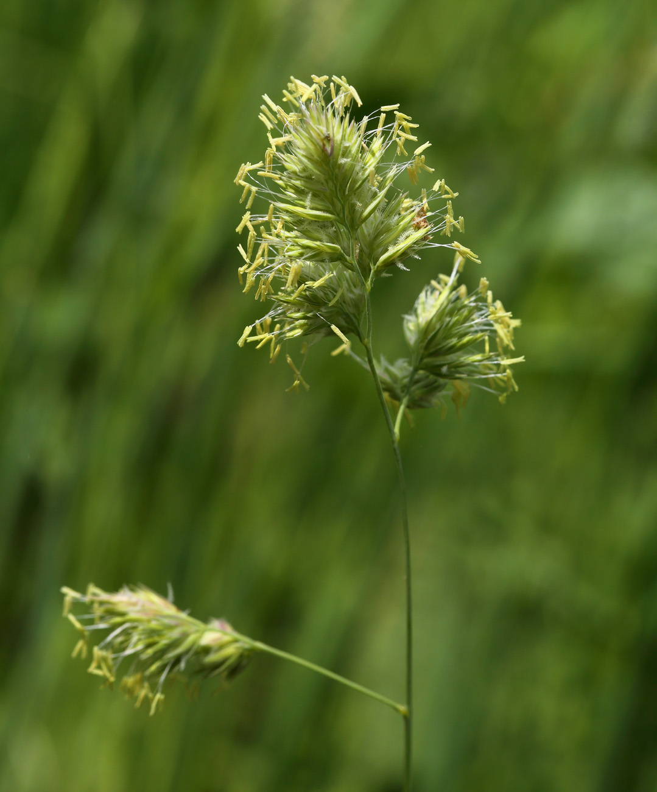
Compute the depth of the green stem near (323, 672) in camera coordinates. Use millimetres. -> 116 mm.
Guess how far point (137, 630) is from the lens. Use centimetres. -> 12 cm.
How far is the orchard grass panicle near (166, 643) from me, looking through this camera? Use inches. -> 5 in.
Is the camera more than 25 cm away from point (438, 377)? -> No.
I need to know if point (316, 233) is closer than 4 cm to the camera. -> No.
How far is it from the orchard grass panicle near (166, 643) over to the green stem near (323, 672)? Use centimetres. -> 2 cm.
